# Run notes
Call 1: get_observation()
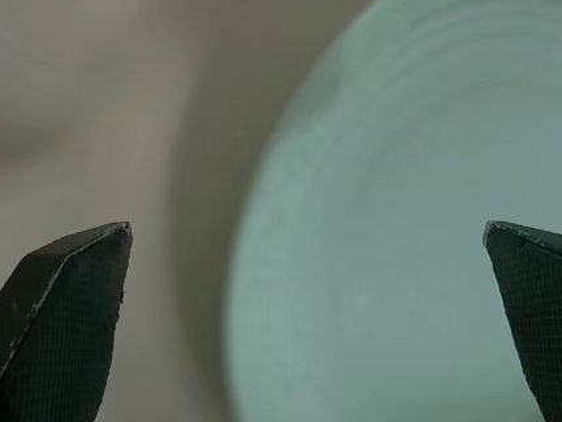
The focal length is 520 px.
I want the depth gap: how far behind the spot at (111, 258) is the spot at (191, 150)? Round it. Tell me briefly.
Roughly 3 cm farther from the camera.
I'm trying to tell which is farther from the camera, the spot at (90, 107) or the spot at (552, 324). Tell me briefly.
It would be the spot at (90, 107).
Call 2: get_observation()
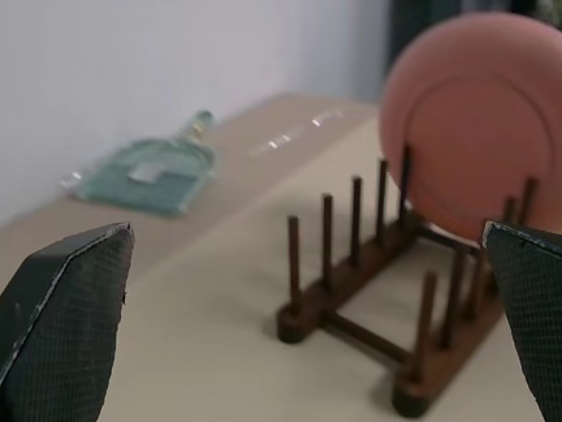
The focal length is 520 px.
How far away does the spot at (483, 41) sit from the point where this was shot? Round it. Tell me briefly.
36 cm from the camera.
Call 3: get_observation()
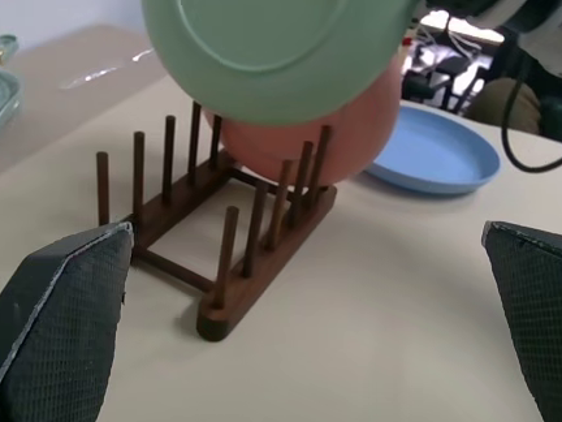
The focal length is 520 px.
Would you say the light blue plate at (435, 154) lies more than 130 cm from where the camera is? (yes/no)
No.
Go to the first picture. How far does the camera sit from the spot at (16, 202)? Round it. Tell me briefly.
That's 11 cm.
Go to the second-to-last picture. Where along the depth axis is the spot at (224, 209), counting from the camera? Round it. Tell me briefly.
That's 55 cm.
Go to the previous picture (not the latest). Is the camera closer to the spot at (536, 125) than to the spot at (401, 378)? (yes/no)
No.
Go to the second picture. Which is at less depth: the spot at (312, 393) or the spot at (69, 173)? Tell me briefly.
Closer: the spot at (312, 393)
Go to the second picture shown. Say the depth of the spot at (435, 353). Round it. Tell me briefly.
The depth is 33 cm.
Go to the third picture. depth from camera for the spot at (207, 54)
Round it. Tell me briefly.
Around 33 cm.
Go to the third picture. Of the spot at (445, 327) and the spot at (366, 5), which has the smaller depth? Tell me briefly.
That's the spot at (366, 5).
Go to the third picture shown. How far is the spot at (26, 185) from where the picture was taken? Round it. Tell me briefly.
About 43 cm from the camera.
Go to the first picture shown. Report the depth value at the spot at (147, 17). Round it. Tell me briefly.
Looks like 11 cm.
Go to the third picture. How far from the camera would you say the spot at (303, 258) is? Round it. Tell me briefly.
About 41 cm from the camera.
